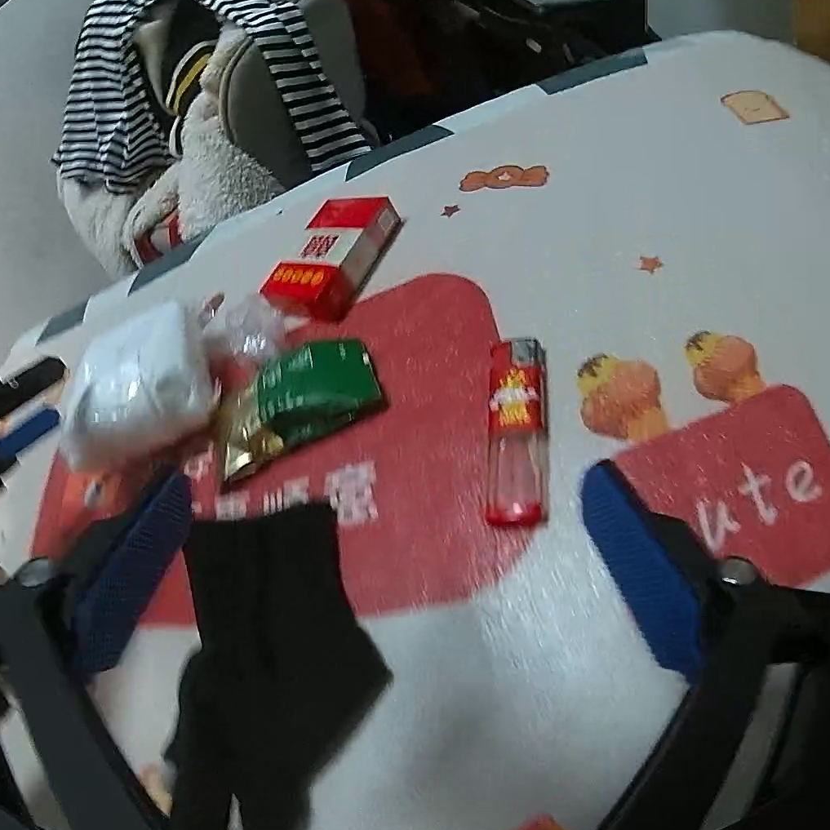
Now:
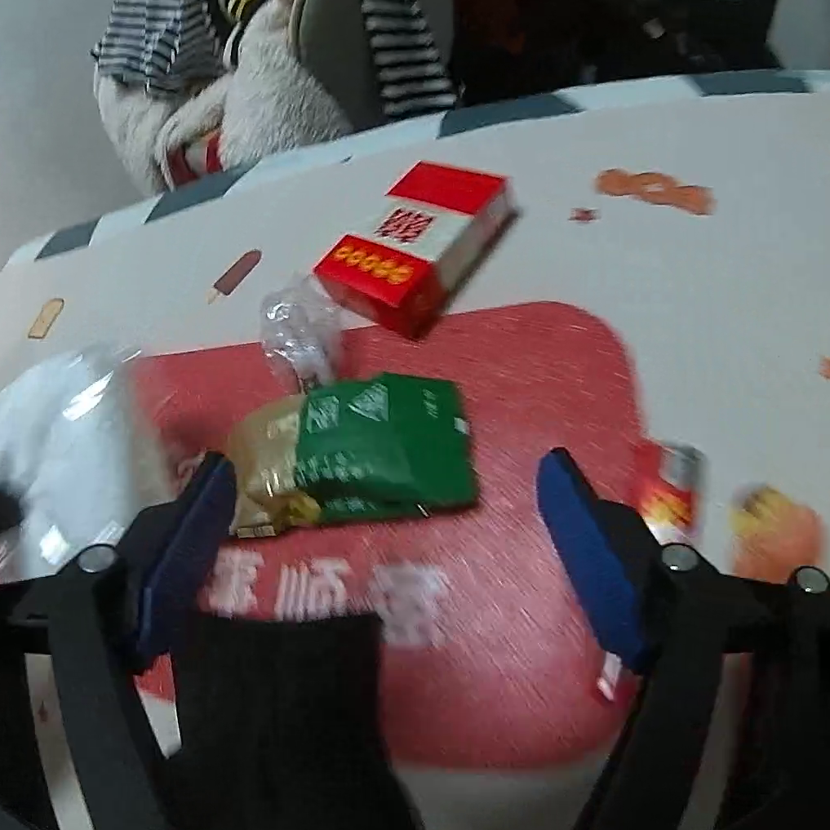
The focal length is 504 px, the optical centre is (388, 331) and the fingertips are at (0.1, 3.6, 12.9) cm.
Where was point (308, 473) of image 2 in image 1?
[267, 413]
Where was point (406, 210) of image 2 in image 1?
[318, 236]
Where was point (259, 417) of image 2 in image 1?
[233, 397]
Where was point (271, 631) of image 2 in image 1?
[255, 522]
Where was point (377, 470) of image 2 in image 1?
[312, 397]
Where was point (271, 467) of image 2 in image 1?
[244, 420]
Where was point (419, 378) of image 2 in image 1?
[337, 340]
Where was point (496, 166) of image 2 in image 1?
[382, 190]
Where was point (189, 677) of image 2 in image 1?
[198, 578]
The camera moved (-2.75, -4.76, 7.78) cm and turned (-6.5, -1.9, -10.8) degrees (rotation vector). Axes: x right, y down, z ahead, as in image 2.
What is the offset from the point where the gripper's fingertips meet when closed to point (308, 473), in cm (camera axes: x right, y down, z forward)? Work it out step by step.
Same point in image 1: (267, 413)
Lens distortion: small
Corrected for the turn = (267, 413) rotated by (6.5, 1.9, 10.8) degrees = (278, 333)
Shift in y = 333 - 473 = -140 px
Pixels from centre = 333 - 331 = 2 px
Depth = (focal length * move down - pixels from centre * move ahead) / shift = (504 * (-4.76) - 2 * 7.78) / (-140) = (-2399.04 - 15.56) / (-140) = -2414.6 / (-140) = 17.2 cm
Right of the camera: about -2.9 cm
Down from the camera: about 5.1 cm
From the fingertips = (right, down, depth) - fingertips = (-2.9, 5.1, 17.2) - (0.1, 3.6, 12.9) = (-3.0, 1.5, 4.3) cm
Between the fingers? no
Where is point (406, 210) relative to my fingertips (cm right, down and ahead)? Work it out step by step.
Same point in image 1: (318, 236)
Lens distortion: small
Corrected for the turn = (318, 236) rotated by (6.5, 1.9, 10.8) degrees = (358, 166)
Shift in x = 358 - 406 = -48 px
Pixels from centre = 358 - 388 = -30 px
Depth = (focal length * move right - pixels from centre * move ahead) / shift = (504 * (-2.75) - (-30) * 7.78) / (-48) = (-1386 - (-233.4)) / (-48) = -1152.6 / (-48) = 24.0 cm
Right of the camera = (x - centre x) * depth / focal length = (406 - 388) * 24.0 / 504 = 0.9 cm
Down from the camera = (y - centre y) * depth / focal length = (210 - 331) * 24.0 / 504 = -5.8 cm
From the fingertips = (right, down, depth) - fingertips = (0.9, -5.8, 24.0) - (0.1, 3.6, 12.9) = (0.8, -9.4, 11.1) cm
Between the fingers? no
